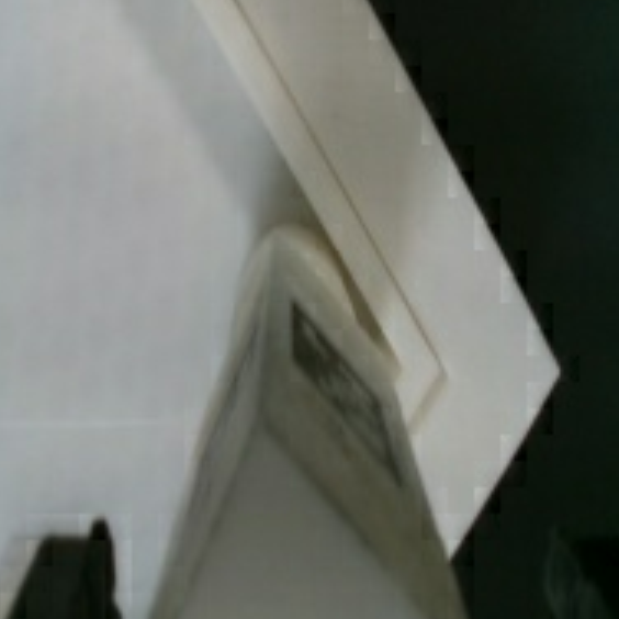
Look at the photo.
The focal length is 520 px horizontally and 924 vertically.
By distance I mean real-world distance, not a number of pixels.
distance from the spot at pixel <1, 44> to the spot at pixel <363, 347>	10.5 cm
nearer of the spot at pixel <54, 498> and the spot at pixel <363, 347>	The spot at pixel <363, 347>
the spot at pixel <162, 373> distance from viewpoint	14.8 cm
depth of the spot at pixel <126, 502>	15.2 cm
the spot at pixel <1, 44> distance from lens	13.5 cm
the spot at pixel <153, 205> camera distance	14.3 cm
